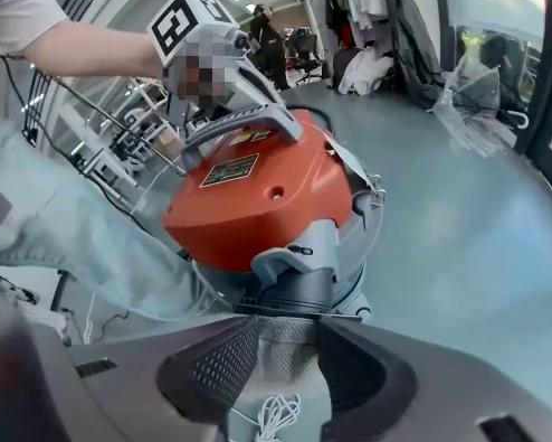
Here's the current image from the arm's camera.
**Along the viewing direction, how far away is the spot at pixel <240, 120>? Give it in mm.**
155

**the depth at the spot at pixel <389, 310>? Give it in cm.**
35.9

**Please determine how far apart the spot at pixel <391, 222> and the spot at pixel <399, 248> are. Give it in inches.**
4.0

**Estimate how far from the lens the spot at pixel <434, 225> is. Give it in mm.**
430

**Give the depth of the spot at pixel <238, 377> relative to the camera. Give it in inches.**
3.0

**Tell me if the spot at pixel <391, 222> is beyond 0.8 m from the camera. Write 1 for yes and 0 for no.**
0

